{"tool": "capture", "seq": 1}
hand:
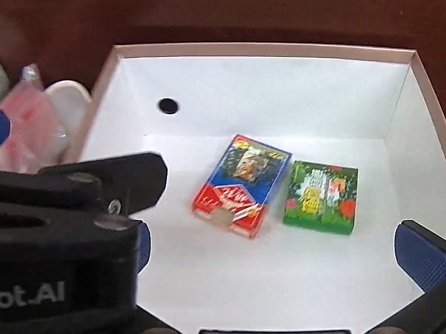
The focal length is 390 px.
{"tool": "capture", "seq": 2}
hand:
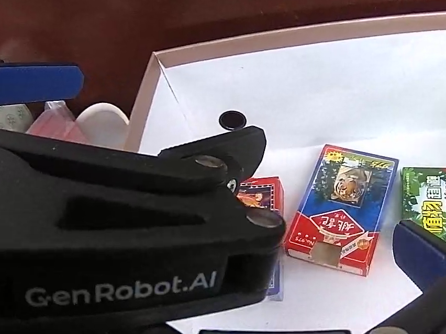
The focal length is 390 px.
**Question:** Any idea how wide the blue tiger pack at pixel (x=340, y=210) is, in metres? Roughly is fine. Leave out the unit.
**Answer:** 0.06

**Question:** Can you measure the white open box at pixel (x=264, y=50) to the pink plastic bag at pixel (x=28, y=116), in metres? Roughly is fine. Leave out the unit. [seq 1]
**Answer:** 0.22

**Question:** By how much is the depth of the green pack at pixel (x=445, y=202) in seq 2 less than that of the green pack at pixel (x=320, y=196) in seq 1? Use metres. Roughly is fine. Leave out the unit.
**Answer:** 0.09

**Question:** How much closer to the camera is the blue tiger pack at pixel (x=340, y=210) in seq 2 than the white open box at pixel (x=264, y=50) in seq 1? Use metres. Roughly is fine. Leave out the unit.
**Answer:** 0.06

